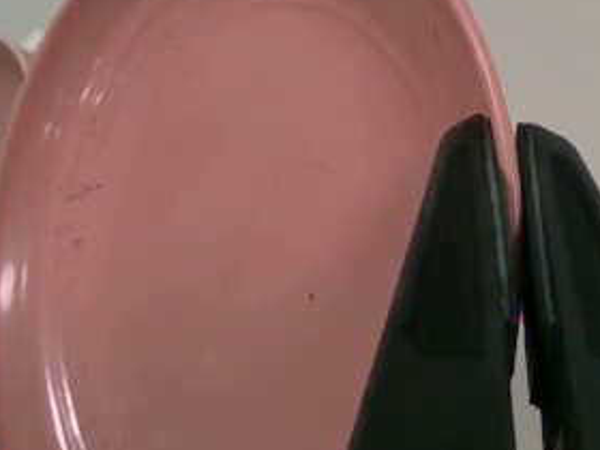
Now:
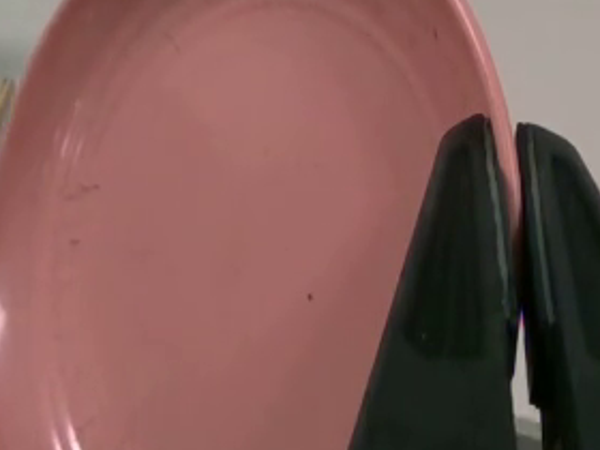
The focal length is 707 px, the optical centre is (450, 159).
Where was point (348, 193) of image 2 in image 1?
moved
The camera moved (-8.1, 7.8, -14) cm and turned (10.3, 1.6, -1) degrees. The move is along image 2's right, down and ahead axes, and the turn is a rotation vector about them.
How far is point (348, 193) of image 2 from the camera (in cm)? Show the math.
Match in image 1: it moved, so can't triangulate
Depth ≈ 15.5 cm
